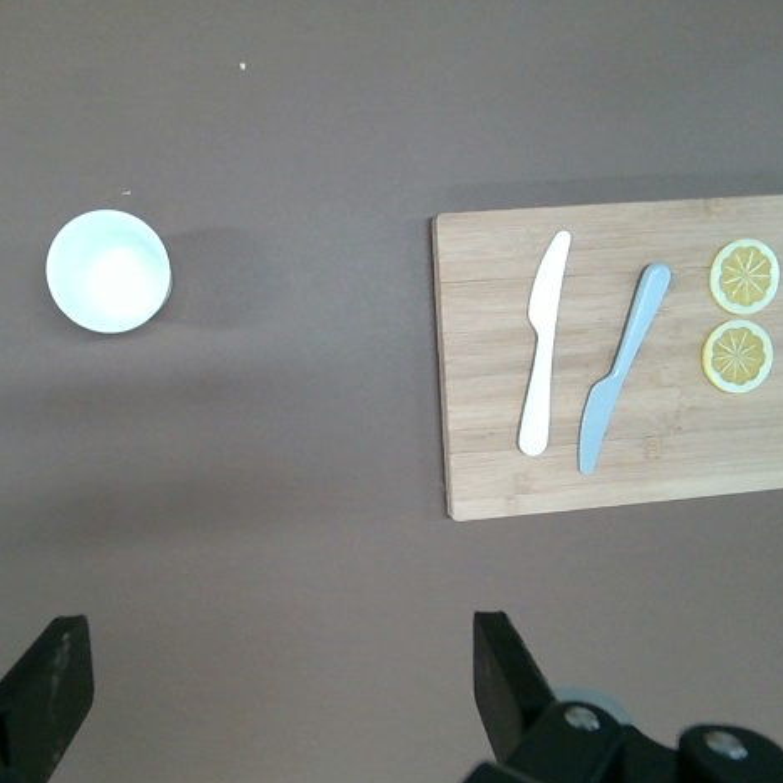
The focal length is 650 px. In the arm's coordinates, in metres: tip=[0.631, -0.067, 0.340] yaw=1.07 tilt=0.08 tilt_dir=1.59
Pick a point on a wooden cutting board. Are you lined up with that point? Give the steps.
Wooden cutting board: at (488, 354)
Spot straight below the gripper: (277, 431)
Offset right in the image ≈ 0.164 m
Offset up in the image ≈ 0.057 m
Image right, in the arm's axes = (cos(yaw), sin(yaw)) = (cos(1.07), sin(1.07)) = (0.480, 0.877)
Image up, in the arm's axes = (-sin(yaw), cos(yaw)) = (-0.877, 0.480)
Move = offset right × image right + offset up × image up = 0.164 × (0.480, 0.877) + 0.057 × (-0.877, 0.480) = (0.029, 0.171) m
Target = tip + move = (0.631, -0.067) + (0.029, 0.171) = (0.660, 0.104) m
Distance to move = √(0.029² + 0.171²) = 0.173 m
Lined up (within 0.02 m)? 0.173 ≥ 0.02, so no
